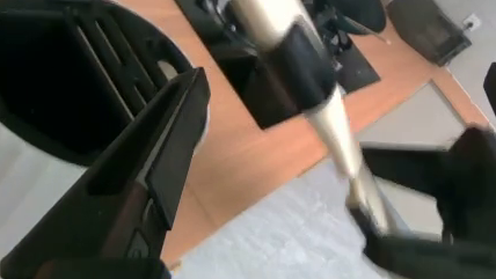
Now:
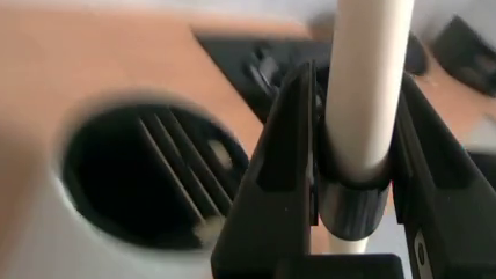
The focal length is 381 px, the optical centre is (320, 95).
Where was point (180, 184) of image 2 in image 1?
[116, 94]
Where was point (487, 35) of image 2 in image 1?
[442, 4]
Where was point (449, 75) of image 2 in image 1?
[400, 38]
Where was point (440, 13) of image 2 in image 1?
out of view
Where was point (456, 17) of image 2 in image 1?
out of view
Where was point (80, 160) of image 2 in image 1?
out of view
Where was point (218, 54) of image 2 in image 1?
out of view
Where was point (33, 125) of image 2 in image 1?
out of view
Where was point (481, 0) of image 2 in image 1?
out of view
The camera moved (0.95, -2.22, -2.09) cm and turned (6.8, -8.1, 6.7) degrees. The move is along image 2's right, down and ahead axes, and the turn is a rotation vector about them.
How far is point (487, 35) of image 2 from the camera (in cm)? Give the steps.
In image 1: (442, 4)
Lens distortion: small
Without the rotation = (442, 4) rotated by (-6.8, 8.1, -6.7) degrees = (491, 30)
Parallax in y = 30 - 35 = -5 px, too small to triangulate
Estimated depth: about 190.3 cm
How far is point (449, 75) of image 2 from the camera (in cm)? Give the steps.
In image 1: (400, 38)
Lens distortion: small
Without the rotation = (400, 38) rotated by (-6.8, 8.1, -6.7) degrees = (452, 70)
Parallax in y = 70 - 75 = -5 px, too small to triangulate
Estimated depth: about 165.2 cm
